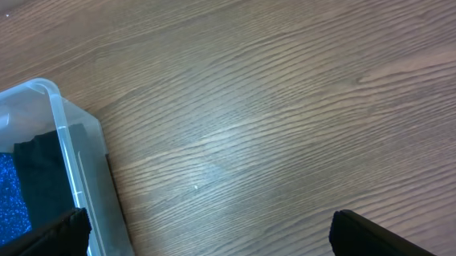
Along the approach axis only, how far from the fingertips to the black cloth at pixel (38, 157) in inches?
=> 9.1 inches
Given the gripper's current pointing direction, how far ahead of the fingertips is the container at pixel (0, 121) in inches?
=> 10.3 inches
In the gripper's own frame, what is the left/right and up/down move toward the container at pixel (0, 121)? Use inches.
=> 11.7 inches to the left / 2.9 inches down
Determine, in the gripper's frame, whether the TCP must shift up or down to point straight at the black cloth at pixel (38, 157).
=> Down
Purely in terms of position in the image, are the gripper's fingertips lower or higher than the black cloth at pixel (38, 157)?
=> Lower
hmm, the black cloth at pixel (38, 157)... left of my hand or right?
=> Left
